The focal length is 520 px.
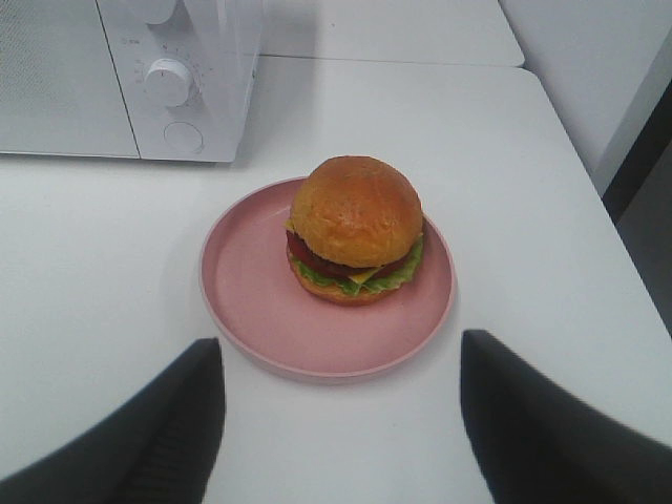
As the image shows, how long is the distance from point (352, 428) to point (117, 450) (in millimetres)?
311

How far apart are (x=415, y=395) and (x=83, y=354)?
9.72 inches

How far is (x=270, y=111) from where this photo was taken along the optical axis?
0.61 m

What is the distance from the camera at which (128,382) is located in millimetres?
380

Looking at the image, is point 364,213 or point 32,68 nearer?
point 364,213

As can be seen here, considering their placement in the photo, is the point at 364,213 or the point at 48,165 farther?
the point at 48,165

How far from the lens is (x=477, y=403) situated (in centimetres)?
11.1

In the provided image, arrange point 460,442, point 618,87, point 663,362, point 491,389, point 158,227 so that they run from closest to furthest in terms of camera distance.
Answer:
point 491,389, point 460,442, point 663,362, point 158,227, point 618,87

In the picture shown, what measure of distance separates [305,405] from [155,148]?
0.29 metres

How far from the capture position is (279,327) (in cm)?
41.2

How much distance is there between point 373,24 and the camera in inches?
30.55

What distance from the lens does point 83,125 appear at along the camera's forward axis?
0.49 m

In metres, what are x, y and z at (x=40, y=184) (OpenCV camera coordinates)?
(-0.287, -0.047, 0.514)

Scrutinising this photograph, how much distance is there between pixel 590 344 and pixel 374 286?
17.7 centimetres

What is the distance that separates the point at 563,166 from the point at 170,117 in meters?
0.41

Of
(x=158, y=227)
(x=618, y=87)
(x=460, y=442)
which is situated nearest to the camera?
(x=460, y=442)

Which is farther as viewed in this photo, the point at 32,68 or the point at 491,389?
the point at 32,68

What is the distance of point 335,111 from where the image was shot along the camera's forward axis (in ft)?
2.04

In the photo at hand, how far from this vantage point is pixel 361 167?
39.9 cm

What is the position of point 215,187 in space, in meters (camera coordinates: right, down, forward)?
(-0.120, -0.045, 0.524)

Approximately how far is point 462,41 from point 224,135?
1.391 ft

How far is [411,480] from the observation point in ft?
1.12

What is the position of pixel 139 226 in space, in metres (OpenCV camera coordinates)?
(-0.181, -0.006, 0.483)
